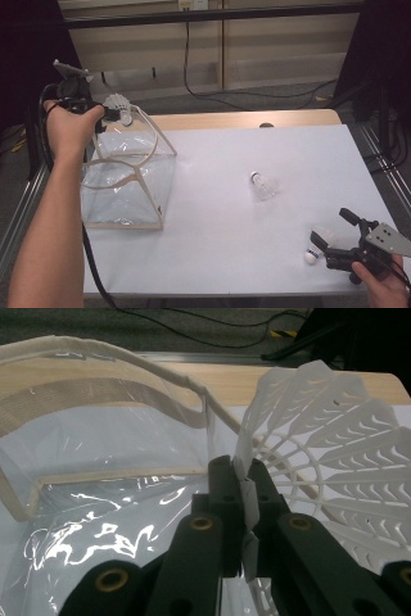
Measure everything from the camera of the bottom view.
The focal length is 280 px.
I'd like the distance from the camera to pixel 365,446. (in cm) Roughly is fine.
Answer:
15 cm
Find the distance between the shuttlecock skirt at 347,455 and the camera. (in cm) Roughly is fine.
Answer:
16 cm
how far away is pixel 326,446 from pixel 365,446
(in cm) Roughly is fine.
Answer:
2 cm
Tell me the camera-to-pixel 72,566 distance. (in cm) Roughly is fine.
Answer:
29 cm
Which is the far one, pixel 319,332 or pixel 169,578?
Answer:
pixel 319,332
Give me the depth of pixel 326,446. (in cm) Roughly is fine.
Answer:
16 cm
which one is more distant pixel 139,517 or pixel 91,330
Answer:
pixel 91,330
